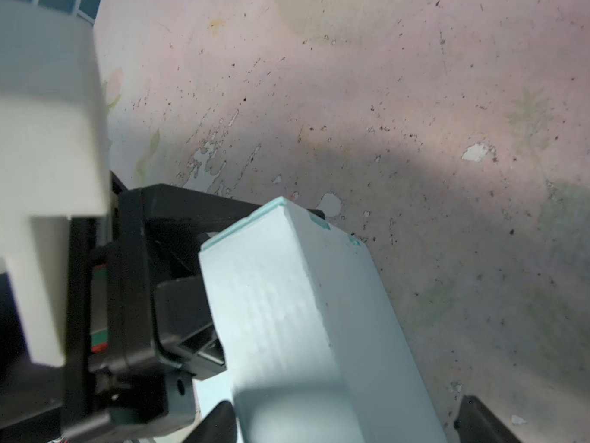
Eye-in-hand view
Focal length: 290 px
- measured depth of point (228, 50) (centimetres): 31.4
- foreground pick, point (530, 358) vs point (514, 129): point (530, 358)
- point (454, 307) depth from viewpoint (centimetres): 15.3
